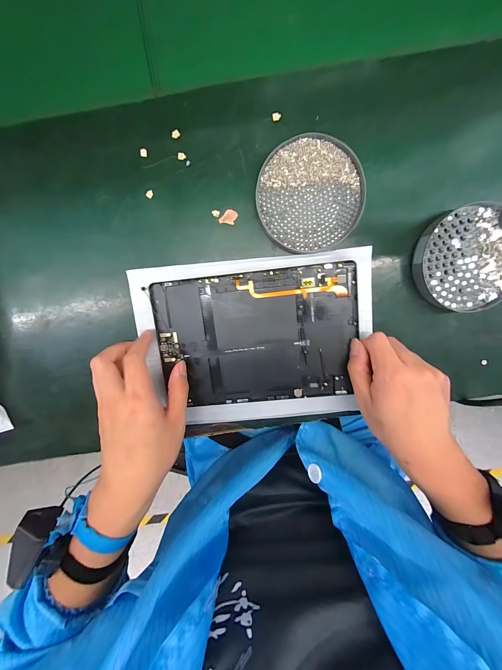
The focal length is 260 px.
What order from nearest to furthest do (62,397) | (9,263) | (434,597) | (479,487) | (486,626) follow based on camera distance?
(486,626) → (434,597) → (479,487) → (9,263) → (62,397)

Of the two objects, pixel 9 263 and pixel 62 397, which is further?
pixel 62 397

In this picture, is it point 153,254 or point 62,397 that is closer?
point 153,254

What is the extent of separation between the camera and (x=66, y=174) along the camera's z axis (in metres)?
0.288

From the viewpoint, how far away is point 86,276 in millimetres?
309

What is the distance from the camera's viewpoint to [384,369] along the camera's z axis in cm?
26.3

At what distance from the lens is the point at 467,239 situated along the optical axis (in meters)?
0.292

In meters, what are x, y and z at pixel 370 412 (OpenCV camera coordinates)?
(0.127, 0.082, 0.277)

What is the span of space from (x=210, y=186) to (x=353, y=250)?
6.90 inches

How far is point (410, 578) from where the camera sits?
0.204 m

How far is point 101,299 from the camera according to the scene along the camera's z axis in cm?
31.5

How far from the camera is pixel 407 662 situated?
0.537 feet

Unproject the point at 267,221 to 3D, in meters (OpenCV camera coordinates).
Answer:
(0.019, -0.126, 0.290)

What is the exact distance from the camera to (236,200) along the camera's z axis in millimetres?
293

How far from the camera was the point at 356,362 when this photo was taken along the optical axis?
290 millimetres

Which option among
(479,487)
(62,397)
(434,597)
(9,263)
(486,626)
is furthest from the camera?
(62,397)

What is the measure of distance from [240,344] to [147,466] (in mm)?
158

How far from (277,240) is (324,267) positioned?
0.061 m

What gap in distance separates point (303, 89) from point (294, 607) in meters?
0.472

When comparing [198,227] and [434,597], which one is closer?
[434,597]

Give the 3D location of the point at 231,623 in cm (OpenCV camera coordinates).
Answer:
(-1.5, 22.5, 20.4)

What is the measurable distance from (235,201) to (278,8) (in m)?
0.223

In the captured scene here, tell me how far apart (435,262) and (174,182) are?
1.006 feet
